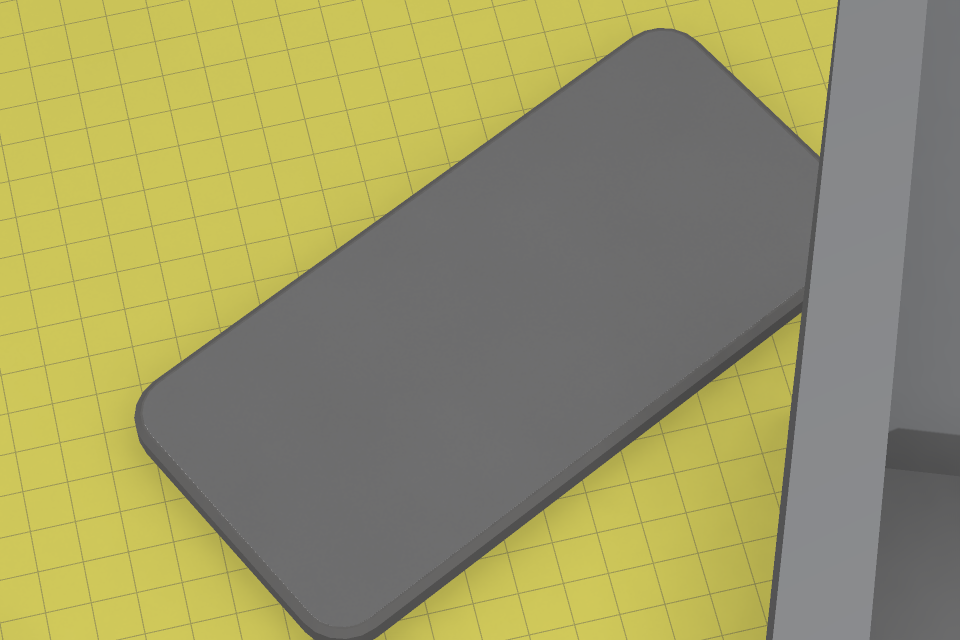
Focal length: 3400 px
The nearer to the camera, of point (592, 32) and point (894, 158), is point (894, 158).
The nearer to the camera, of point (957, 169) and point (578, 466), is point (957, 169).
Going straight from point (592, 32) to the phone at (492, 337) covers 89 mm.
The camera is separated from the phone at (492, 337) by 741 mm.
